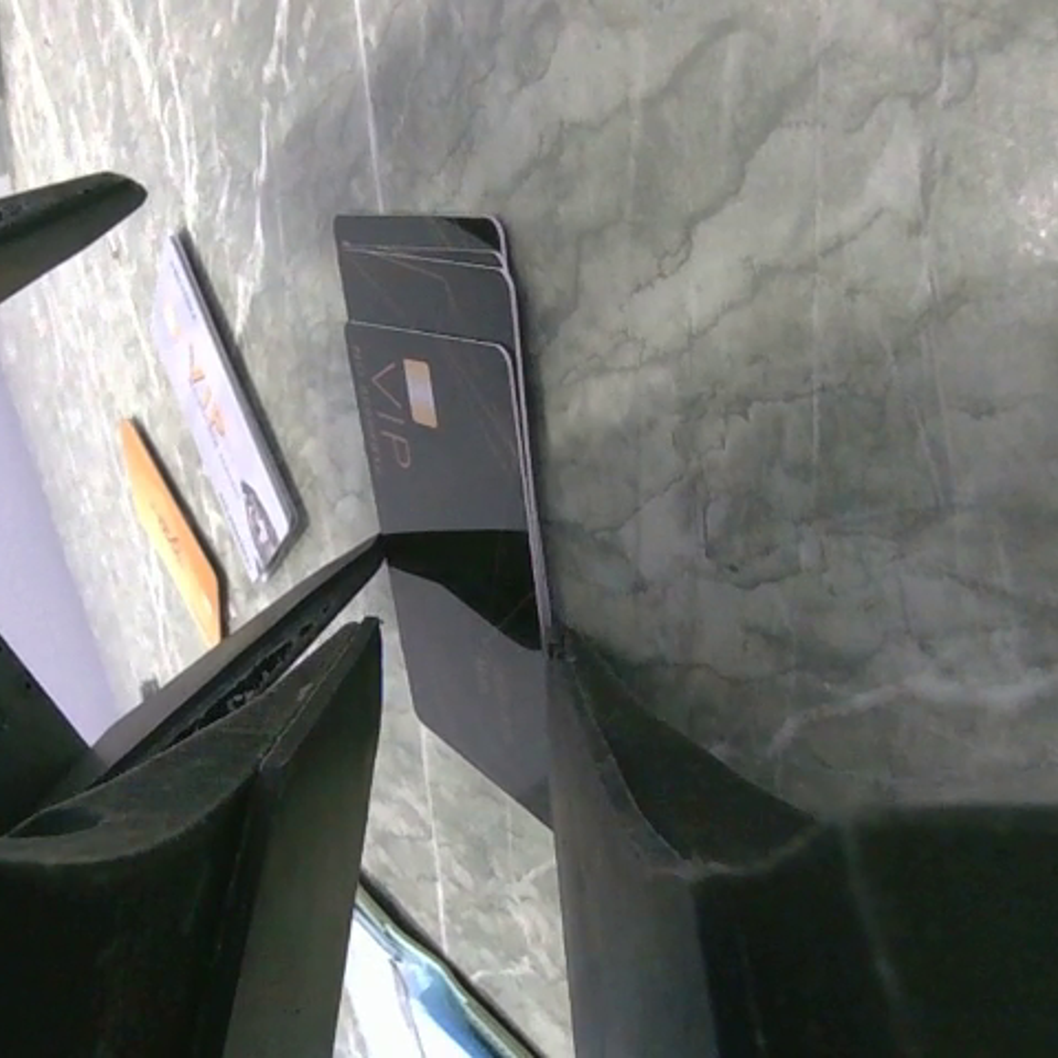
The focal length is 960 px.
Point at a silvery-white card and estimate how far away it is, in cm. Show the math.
Location: (236, 461)
Edges: (159, 273), (277, 553)
Size in the image = √((277 - 159)² + (553 - 273)²) = 304 px
True size ≈ 8.6 cm
Depth = focal length × true size / size in the image = 960 × 8.6 / 304 = 27.2 cm
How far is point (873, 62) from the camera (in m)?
0.08
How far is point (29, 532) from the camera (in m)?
0.80
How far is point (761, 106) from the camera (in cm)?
9.1
